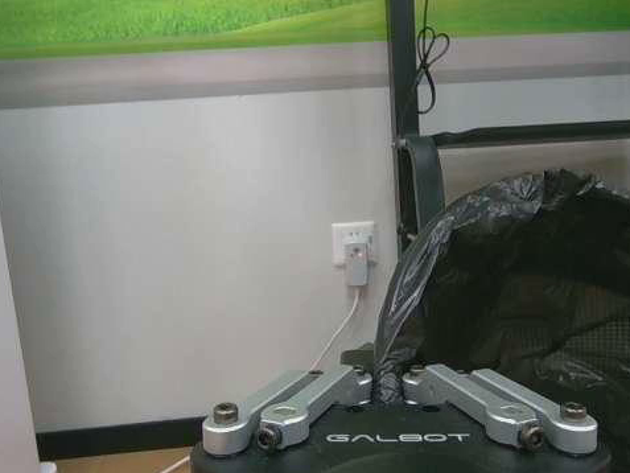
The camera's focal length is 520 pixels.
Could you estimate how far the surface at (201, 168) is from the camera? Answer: 100.3 cm
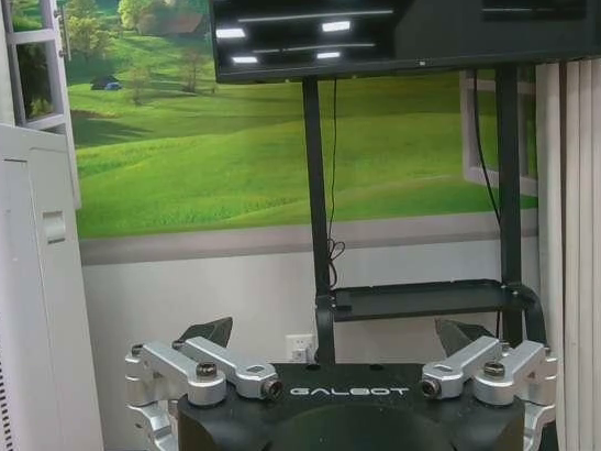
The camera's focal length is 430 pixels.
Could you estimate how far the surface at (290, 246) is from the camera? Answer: 130.7 cm
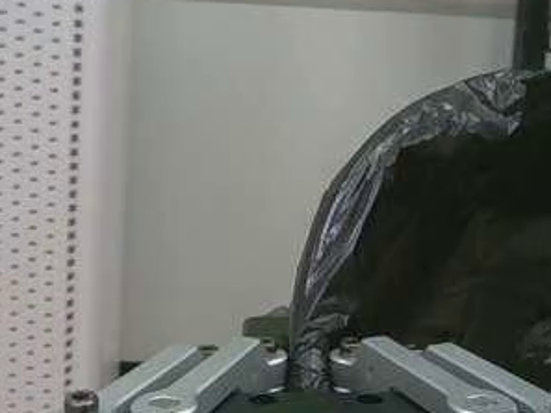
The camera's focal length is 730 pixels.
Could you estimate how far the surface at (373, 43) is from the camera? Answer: 122.8 cm
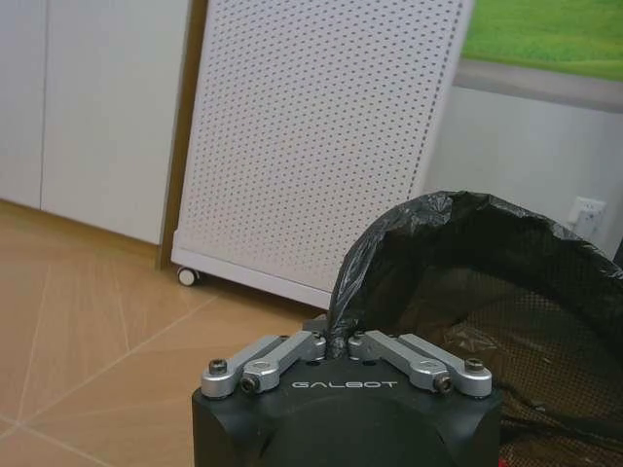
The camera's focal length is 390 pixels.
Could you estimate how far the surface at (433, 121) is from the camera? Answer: 77.0 cm
